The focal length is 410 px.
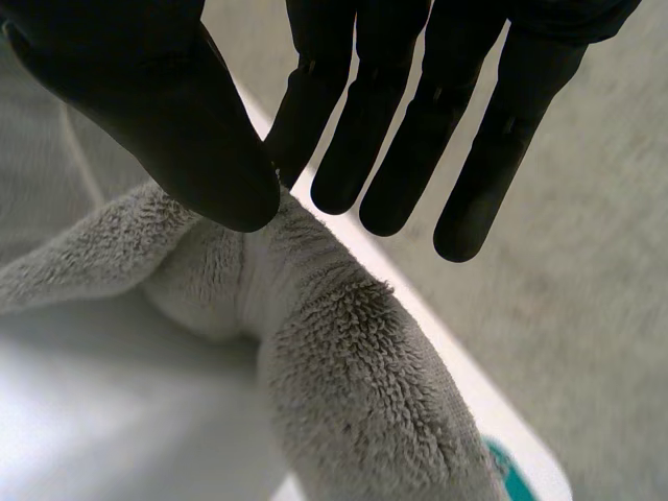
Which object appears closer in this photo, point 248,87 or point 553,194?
point 553,194

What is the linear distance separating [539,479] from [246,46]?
90.8 cm

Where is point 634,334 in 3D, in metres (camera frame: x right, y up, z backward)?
(0.418, -0.120, -0.560)

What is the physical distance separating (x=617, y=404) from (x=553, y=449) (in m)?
0.12

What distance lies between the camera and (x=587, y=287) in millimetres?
583

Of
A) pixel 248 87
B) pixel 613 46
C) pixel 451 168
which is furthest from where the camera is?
pixel 248 87

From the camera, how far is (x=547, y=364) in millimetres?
623

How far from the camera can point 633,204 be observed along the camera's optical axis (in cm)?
54.2

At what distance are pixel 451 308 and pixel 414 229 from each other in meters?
0.15

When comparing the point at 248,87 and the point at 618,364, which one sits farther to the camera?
the point at 248,87

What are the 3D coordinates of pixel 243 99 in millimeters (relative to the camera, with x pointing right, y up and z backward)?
(-177, 301, -837)

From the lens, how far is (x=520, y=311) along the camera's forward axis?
633 mm

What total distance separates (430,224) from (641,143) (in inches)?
11.83

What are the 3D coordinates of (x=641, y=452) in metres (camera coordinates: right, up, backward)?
(0.438, -0.290, -0.575)

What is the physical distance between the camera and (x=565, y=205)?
58.3 cm

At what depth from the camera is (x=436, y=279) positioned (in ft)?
2.28

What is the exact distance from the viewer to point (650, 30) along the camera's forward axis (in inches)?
19.96

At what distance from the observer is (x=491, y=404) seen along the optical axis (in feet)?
2.05

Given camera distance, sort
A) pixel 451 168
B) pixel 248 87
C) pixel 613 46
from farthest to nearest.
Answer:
pixel 248 87
pixel 451 168
pixel 613 46

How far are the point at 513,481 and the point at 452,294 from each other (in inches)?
11.89

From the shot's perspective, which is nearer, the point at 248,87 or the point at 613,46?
the point at 613,46

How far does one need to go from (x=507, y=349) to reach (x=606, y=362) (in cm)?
13.2

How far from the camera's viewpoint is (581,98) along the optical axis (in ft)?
1.82
